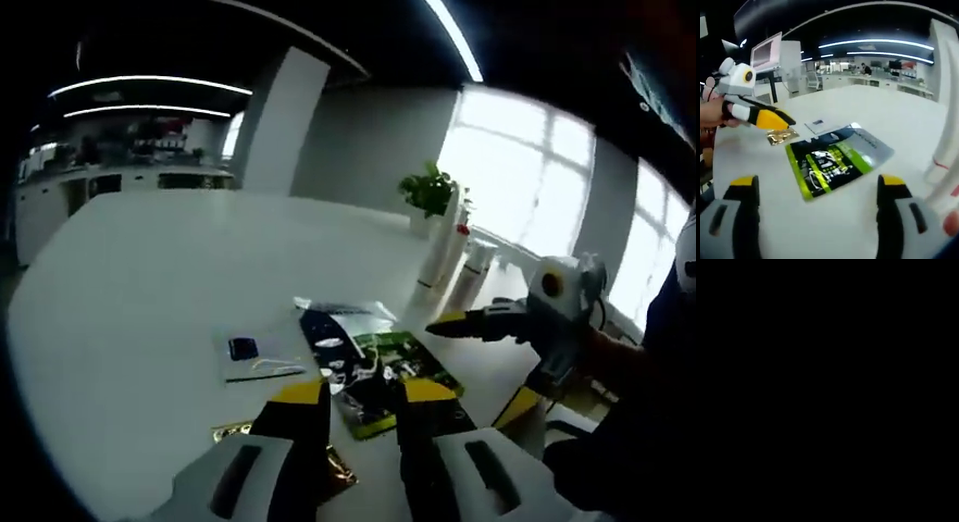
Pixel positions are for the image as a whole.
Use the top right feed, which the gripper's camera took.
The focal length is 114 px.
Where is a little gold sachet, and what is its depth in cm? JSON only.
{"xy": [780, 136], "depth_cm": 23.9}
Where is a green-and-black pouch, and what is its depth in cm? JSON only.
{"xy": [833, 159], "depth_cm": 16.6}
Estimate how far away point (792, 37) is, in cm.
345.3
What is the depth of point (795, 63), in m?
3.94
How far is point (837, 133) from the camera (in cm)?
22.9
